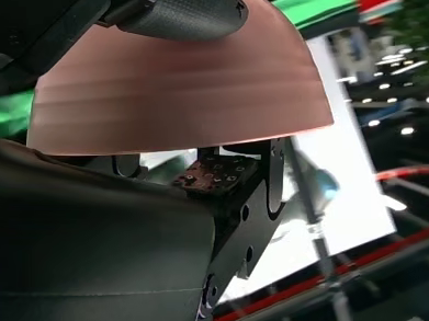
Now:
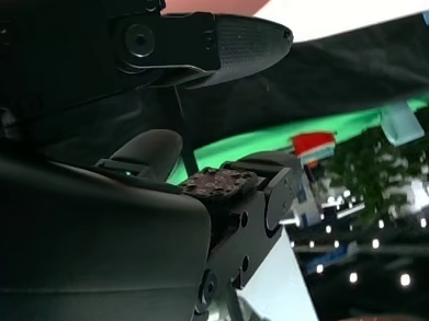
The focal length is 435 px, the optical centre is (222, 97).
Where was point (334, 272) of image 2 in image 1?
[387, 126]
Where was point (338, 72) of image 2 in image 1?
out of view
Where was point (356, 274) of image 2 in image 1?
[409, 127]
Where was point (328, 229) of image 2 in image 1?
[383, 86]
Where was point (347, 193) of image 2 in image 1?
[408, 49]
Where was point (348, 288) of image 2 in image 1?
[401, 140]
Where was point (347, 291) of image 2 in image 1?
[399, 143]
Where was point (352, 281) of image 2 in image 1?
[405, 133]
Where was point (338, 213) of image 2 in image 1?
[396, 69]
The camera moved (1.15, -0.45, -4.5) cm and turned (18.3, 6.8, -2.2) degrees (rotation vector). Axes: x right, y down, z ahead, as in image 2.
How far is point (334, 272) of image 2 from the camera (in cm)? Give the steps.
In image 1: (387, 126)
Lens distortion: small
With the camera's turn undone = (387, 126) rotated by (-18.3, -6.8, 2.2) degrees = (336, 276)
Shift in y = 276 - 272 = 4 px, too small to triangulate
Estimated depth ≈ 456.8 cm
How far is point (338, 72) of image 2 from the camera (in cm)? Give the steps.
In image 1: out of view, so can't triangulate
Estimated depth ≈ 98.6 cm
